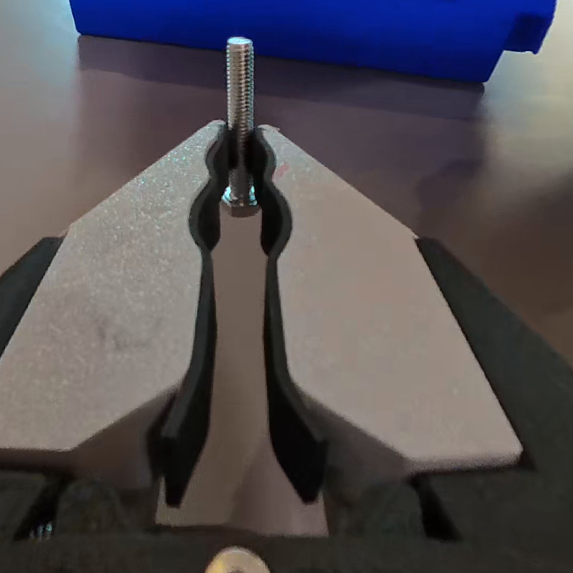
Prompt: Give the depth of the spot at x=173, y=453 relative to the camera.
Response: Depth: 78 mm.

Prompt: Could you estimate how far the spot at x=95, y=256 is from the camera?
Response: Depth: 90 mm.

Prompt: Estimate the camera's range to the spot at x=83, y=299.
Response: Approximately 83 mm.

